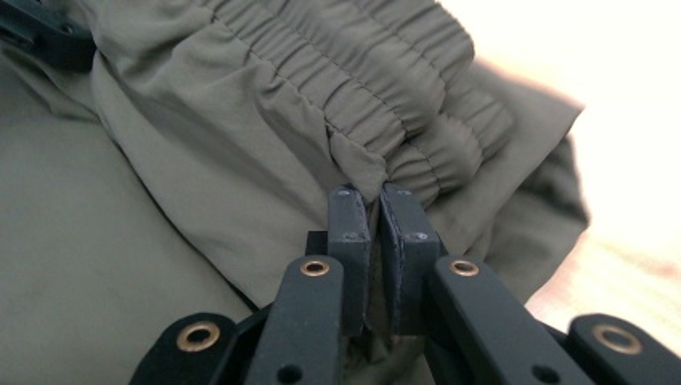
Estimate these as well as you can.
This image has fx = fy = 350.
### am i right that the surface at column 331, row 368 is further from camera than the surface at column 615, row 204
no

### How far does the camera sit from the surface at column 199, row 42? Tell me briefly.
The camera is 0.124 metres from the surface at column 199, row 42.

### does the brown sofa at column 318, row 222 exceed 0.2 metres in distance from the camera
I don't see a brown sofa.

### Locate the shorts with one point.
column 362, row 97

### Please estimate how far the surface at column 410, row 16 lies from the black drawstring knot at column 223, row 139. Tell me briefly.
I'd need a view that shows the black drawstring knot, and this one doesn't.

